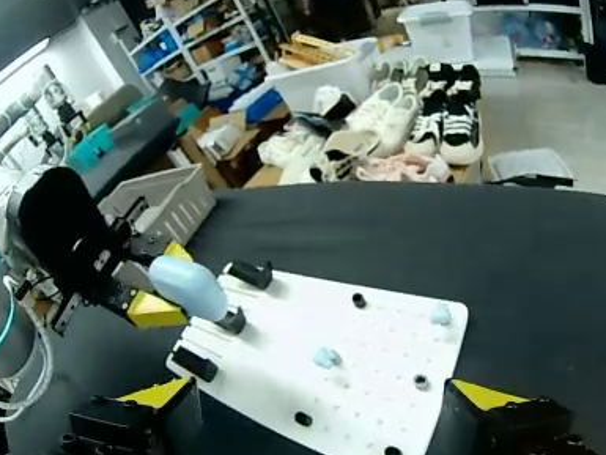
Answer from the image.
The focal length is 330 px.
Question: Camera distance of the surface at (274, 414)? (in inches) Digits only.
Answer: 10.0

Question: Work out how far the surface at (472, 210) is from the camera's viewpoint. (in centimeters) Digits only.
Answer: 33.8

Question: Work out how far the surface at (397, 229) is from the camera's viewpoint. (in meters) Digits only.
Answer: 0.364

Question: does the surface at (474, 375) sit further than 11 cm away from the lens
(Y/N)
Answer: Y.

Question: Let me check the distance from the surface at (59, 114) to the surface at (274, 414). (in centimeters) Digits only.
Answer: 157.4

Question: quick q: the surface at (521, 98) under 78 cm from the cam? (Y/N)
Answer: N.

